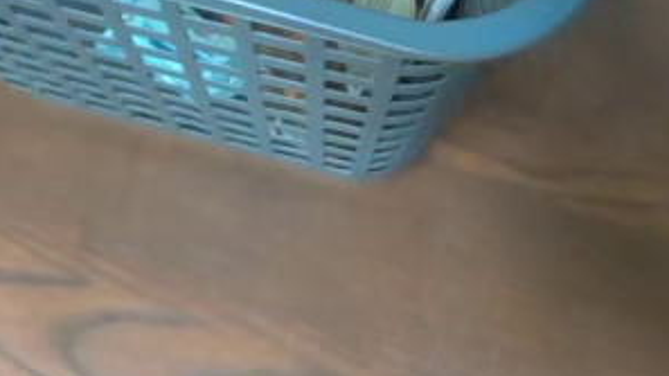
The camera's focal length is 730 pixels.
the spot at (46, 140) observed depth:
0.569 m.
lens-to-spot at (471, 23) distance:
0.295 m.
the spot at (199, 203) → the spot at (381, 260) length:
0.145 m.
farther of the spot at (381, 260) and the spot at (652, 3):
The spot at (652, 3).
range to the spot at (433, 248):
0.551 m.
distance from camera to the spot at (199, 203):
0.556 m.
